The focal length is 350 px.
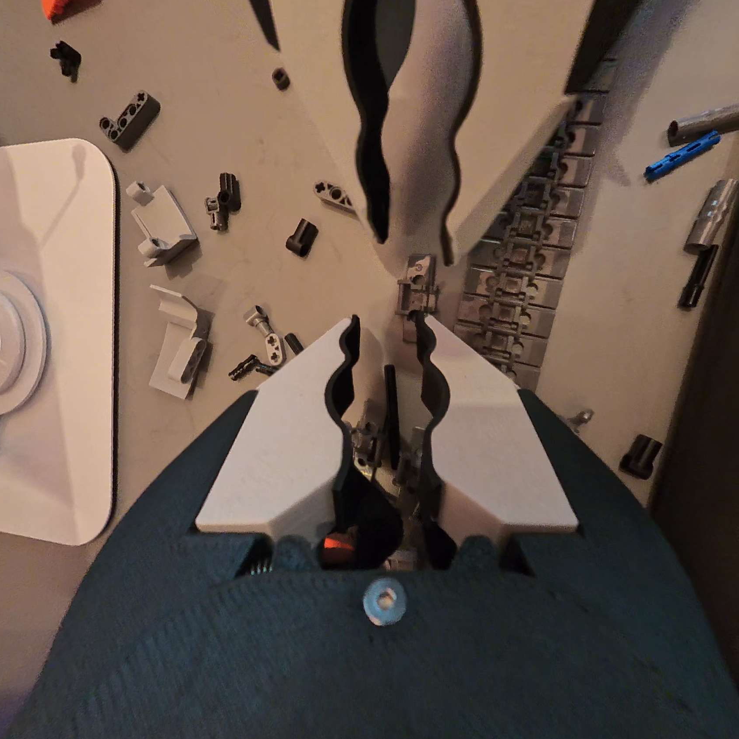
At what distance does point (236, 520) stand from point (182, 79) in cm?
22.3

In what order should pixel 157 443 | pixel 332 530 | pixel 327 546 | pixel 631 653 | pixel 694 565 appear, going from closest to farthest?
pixel 631 653 → pixel 332 530 → pixel 694 565 → pixel 327 546 → pixel 157 443

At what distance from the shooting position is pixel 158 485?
73 mm

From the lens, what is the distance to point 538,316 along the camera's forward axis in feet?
0.465

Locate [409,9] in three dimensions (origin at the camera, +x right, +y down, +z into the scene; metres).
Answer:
(0.013, -0.114, 0.107)

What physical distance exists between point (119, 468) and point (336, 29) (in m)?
0.227

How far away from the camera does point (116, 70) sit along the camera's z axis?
0.193 m

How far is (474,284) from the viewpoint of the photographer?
148 mm

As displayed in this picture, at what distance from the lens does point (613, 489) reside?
0.218ft

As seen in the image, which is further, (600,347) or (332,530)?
(600,347)

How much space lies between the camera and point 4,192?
215 millimetres

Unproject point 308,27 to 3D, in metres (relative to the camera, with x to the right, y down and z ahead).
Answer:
(-0.014, -0.079, 0.080)

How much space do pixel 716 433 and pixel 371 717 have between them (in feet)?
0.459

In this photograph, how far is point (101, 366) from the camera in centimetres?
20.2

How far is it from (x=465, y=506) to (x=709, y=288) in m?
0.137

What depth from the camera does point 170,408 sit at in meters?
0.196

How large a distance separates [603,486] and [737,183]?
131 mm

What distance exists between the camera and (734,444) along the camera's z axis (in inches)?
4.36

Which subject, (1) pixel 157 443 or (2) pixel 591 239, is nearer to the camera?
(2) pixel 591 239

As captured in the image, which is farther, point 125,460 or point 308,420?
point 125,460

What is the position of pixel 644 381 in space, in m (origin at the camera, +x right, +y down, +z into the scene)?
(0.108, 0.005, 0.133)

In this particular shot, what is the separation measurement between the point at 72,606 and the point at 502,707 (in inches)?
2.41

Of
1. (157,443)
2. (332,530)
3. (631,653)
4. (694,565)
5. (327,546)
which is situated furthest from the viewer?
(157,443)
